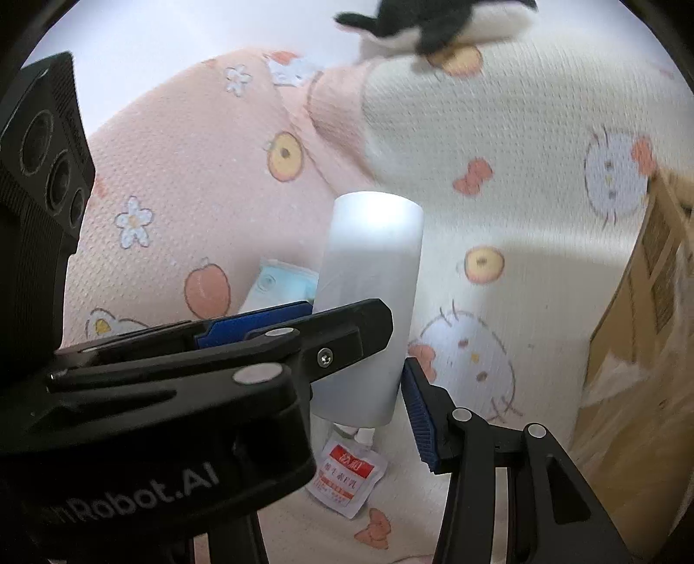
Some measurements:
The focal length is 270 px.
farther item, the small sachet at (347, 477) vs the spot at (305, 195) = The spot at (305, 195)
viewer distance to the spot at (388, 271) = 10.1 centimetres
farther from camera (the spot at (488, 170) vs the spot at (134, 224)) = The spot at (488, 170)
closest between the spot at (433, 441) and the spot at (159, 283) = The spot at (433, 441)
the spot at (199, 209) depth from viewpoint = 27.4 centimetres
Euclidean the spot at (134, 224)–the small sachet at (347, 477) = 34.7 centimetres
est. distance the spot at (388, 271) to the spot at (488, 170) = 24.8 centimetres
